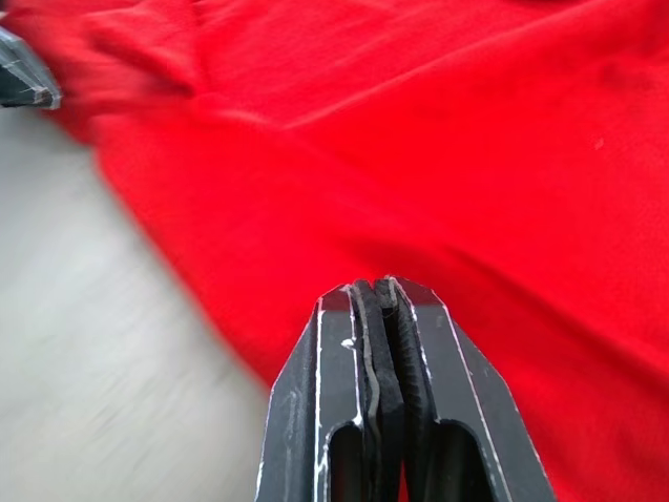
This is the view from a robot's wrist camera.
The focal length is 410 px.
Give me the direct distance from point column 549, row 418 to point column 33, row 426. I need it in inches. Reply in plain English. roughly 5.3 in
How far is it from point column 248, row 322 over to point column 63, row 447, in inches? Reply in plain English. That's roughly 2.3 in.
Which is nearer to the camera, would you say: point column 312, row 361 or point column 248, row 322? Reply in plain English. Point column 312, row 361.
